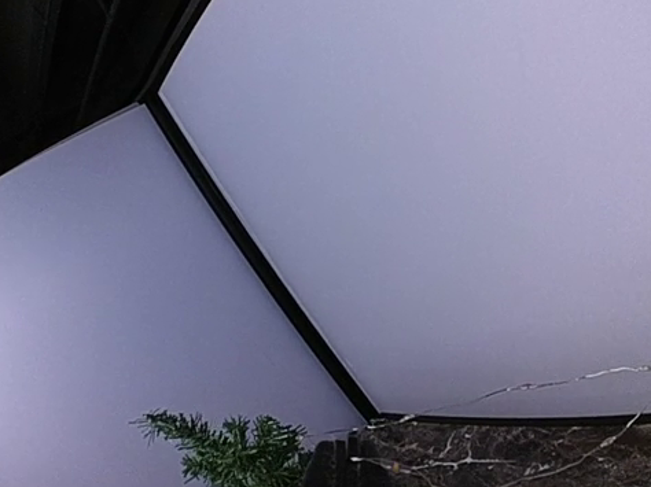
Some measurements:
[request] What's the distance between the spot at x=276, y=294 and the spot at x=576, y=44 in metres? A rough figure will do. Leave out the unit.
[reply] 0.84
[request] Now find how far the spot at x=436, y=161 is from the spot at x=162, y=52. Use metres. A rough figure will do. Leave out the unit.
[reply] 3.39
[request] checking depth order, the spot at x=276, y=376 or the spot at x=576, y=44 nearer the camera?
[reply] spot at x=576, y=44
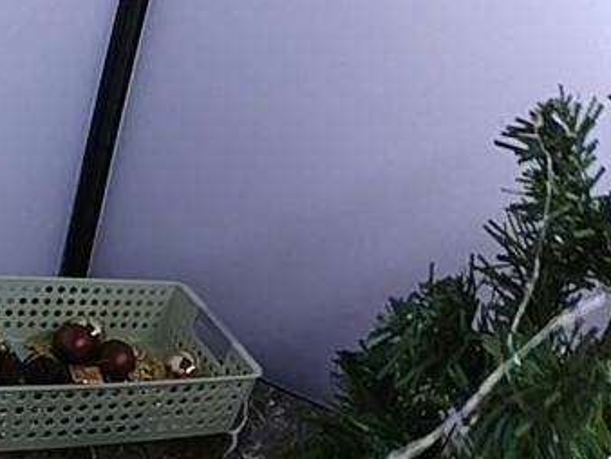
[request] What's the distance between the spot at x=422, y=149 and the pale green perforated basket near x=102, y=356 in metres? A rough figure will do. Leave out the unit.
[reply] 0.45
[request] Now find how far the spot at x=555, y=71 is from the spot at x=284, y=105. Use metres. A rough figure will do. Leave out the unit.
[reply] 0.34
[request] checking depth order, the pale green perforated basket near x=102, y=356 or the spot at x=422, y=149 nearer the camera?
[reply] pale green perforated basket near x=102, y=356
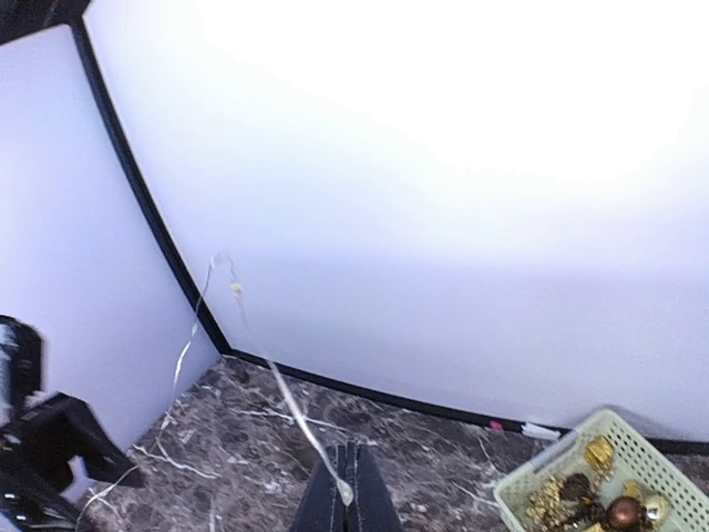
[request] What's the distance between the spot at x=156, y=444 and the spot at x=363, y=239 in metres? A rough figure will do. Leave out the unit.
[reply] 0.66
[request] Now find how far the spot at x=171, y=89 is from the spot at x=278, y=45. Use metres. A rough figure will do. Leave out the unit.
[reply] 0.27
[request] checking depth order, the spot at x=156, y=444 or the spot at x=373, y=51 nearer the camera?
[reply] spot at x=373, y=51
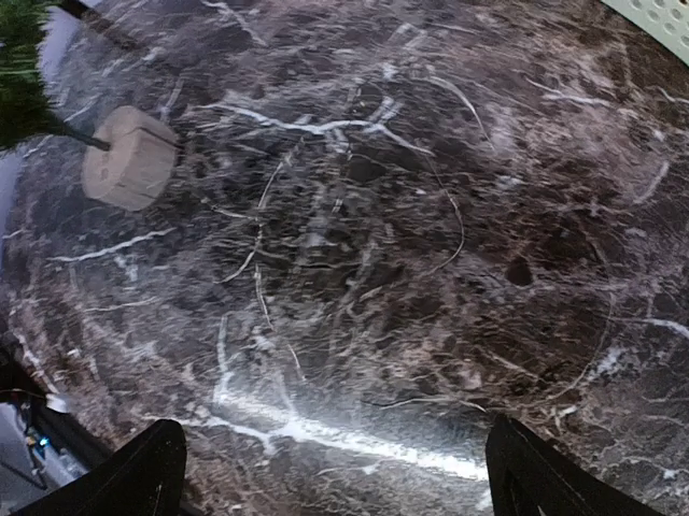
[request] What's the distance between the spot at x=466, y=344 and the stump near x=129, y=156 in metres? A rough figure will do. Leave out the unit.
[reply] 0.30
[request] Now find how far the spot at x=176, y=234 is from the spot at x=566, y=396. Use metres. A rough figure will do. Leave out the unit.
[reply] 0.32
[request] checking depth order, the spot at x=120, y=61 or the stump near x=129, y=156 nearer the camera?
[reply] stump near x=129, y=156
